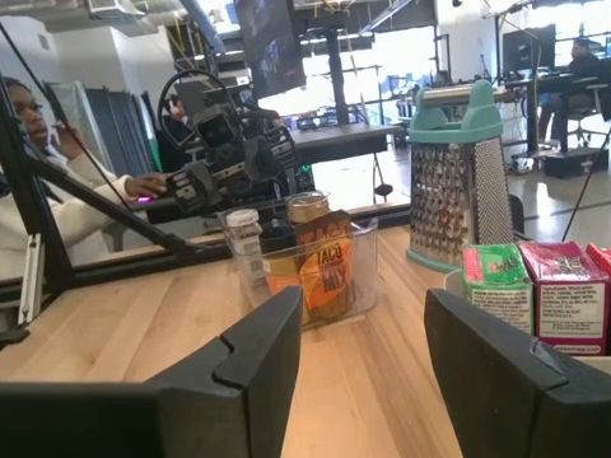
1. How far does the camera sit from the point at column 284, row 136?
583 millimeters
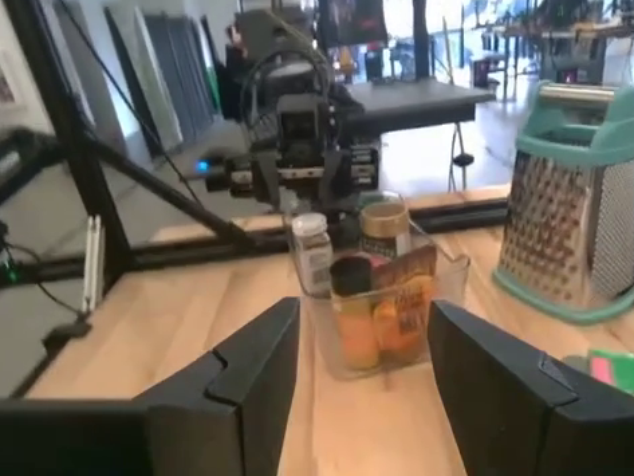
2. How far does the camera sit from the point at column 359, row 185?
542 millimeters
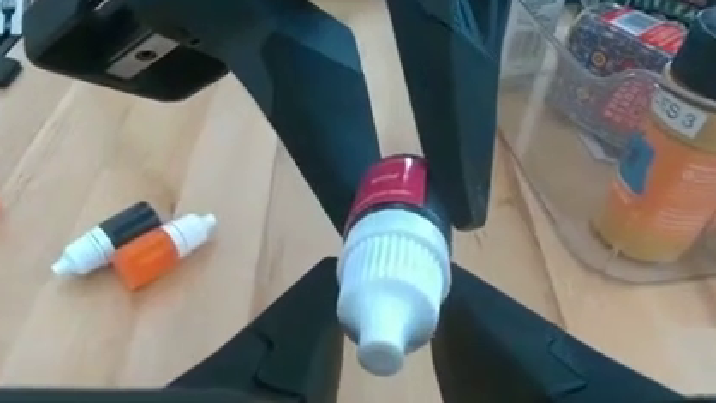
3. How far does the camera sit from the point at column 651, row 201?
251 millimeters
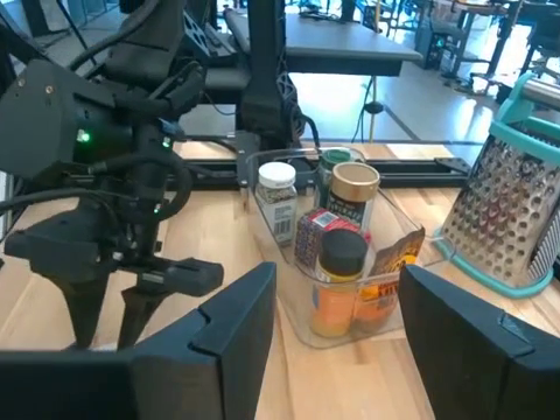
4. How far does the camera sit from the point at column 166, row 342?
63 millimeters
